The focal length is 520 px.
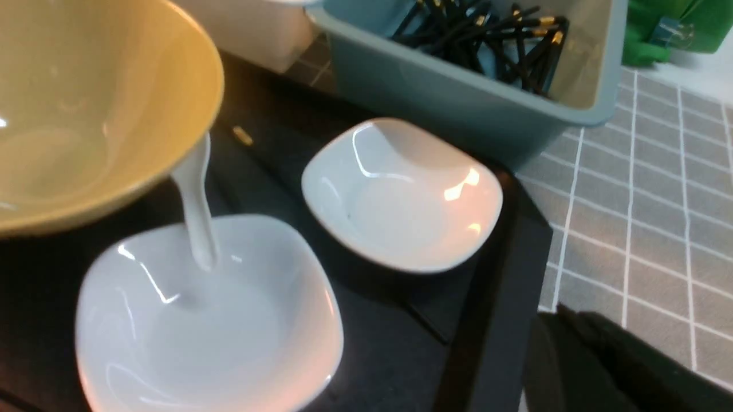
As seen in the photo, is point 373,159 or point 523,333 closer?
point 523,333

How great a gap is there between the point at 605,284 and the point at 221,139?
306 millimetres

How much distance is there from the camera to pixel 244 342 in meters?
0.30

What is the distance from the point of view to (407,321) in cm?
32.6

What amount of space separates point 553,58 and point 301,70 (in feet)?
0.86

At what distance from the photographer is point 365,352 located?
12.08 inches

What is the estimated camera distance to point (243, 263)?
31.2cm

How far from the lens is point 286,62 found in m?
0.45

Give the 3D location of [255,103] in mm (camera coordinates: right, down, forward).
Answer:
(-101, -93, 432)

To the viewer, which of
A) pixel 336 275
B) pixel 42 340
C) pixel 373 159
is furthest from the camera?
pixel 373 159

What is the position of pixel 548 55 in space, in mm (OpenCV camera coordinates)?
(179, -168, 546)

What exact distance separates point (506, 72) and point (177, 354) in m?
0.40

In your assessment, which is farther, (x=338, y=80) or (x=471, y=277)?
(x=338, y=80)

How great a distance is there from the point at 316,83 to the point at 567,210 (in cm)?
24.3

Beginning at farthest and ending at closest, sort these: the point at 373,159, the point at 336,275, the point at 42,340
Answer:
the point at 373,159 → the point at 336,275 → the point at 42,340

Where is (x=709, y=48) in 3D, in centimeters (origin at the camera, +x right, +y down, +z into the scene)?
(37.8, -19.1, 59.3)

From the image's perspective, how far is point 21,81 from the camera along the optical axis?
1.177 ft

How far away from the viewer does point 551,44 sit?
55.5cm

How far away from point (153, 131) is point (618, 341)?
32.0 cm

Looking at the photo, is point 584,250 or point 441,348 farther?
point 584,250

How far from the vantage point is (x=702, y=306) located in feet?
1.25

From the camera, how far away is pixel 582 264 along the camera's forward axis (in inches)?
15.32

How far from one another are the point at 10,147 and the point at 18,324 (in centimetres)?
14.0
